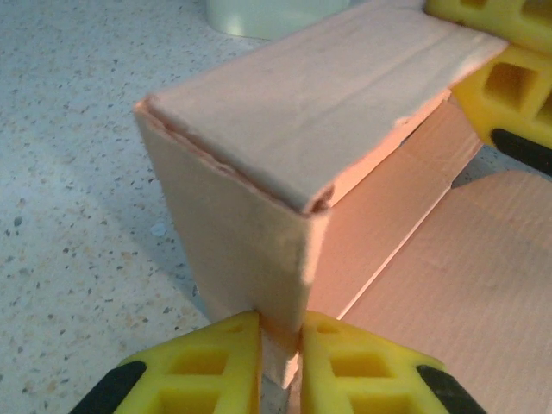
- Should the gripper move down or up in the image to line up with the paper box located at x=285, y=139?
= up
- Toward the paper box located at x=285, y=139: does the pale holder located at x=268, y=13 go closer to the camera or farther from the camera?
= closer
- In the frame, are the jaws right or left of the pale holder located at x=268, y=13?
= right
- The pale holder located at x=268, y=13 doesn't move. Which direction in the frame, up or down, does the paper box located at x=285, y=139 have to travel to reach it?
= up
